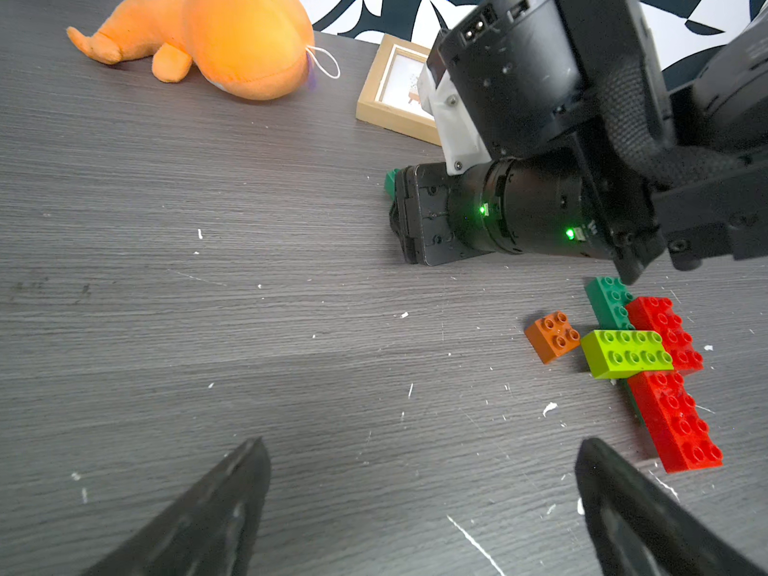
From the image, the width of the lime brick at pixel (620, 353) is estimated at 1.4 inches.
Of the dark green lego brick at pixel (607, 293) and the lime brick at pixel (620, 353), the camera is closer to the lime brick.
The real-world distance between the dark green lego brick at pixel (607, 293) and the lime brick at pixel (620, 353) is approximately 3.0 inches.
